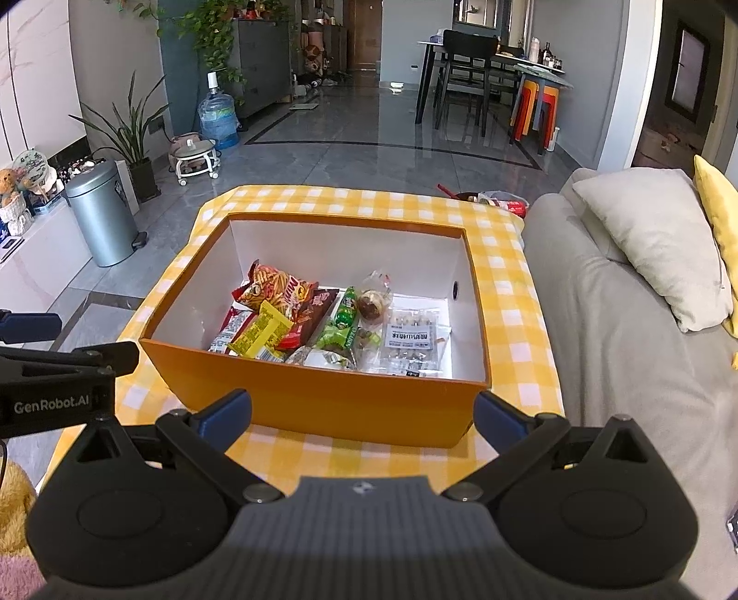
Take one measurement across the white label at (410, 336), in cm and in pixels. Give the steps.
Actual size ≈ 4.9 cm
Endpoints: (386, 336), (431, 336)
Size in the image = 431 - 386 = 45 px
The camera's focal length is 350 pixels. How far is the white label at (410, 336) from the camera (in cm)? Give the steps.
Depth = focal length * actual size / size in the image = 350 * 4.9 / 45 = 38.1 cm
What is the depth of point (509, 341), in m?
0.411
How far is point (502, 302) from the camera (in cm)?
46.4
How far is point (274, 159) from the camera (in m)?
1.918
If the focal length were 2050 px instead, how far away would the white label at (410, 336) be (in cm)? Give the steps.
Depth = focal length * actual size / size in the image = 2050 * 4.9 / 45 = 223.2 cm
